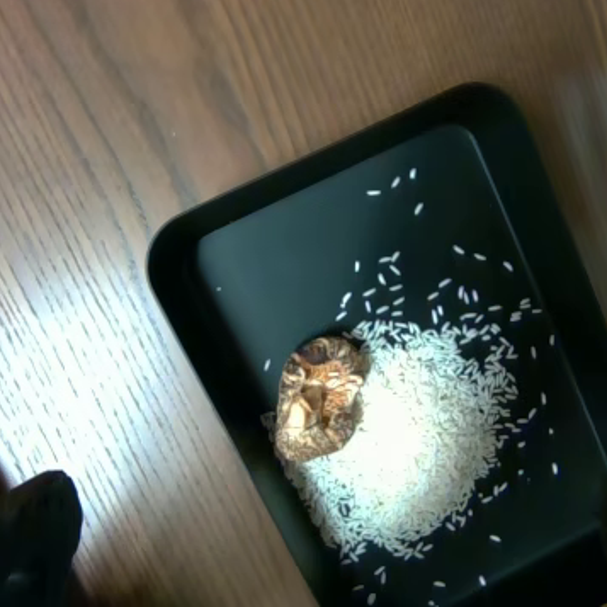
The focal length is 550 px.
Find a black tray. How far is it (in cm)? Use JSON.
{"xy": [255, 255], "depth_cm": 28.5}
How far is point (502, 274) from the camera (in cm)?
30.0
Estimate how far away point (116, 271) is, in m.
0.28
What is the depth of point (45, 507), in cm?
8.4
